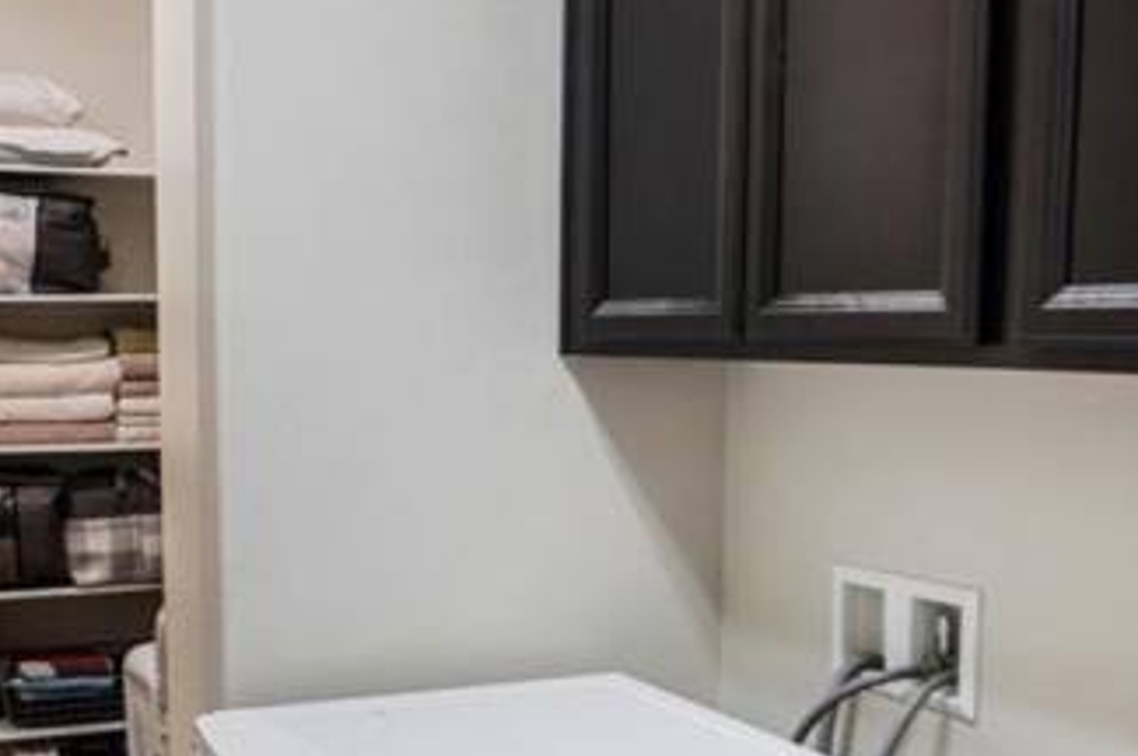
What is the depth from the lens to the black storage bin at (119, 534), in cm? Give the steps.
Opposite edges: (116, 469), (115, 586)
Physical size parallel to the image plane ≈ 32.0 cm
Size in the image = √((116 - 115)² + (586 - 469)²) = 117 px
Focal length ≈ 1360 px
Depth = focal length · physical size / size in the image = 1360 · 32.0 / 117 = 372.0 cm
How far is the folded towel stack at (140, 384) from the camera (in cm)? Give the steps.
Opposite edges: (136, 327), (139, 443)
Physical size parallel to the image plane ≈ 31.9 cm
Size in the image = √((139 - 136)² + (443 - 327)²) = 116 px
Depth = focal length · physical size / size in the image = 1360 · 31.9 / 116 = 374.0 cm
